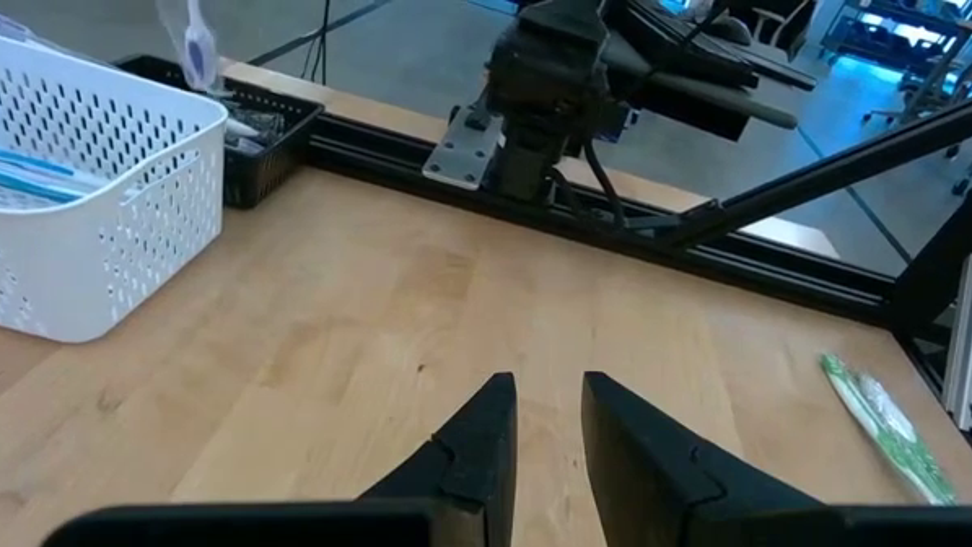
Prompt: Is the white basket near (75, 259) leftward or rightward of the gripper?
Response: left

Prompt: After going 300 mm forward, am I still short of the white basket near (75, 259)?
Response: no

